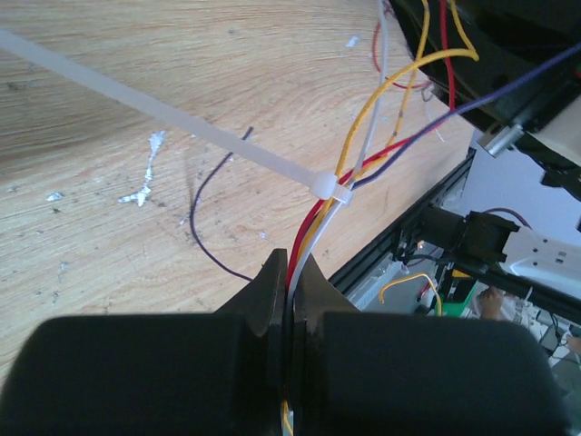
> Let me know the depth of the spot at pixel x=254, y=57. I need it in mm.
That's 206 millimeters.
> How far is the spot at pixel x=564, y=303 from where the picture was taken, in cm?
Roughly 76.5 centimeters.
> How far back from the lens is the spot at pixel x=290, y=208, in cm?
Around 29.2 centimeters.
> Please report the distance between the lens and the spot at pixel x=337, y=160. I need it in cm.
I'd say 32.6 centimeters.
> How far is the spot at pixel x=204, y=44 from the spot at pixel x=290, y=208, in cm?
Straight line: 14.6 centimeters.
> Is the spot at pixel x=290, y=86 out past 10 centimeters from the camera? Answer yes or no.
Yes.
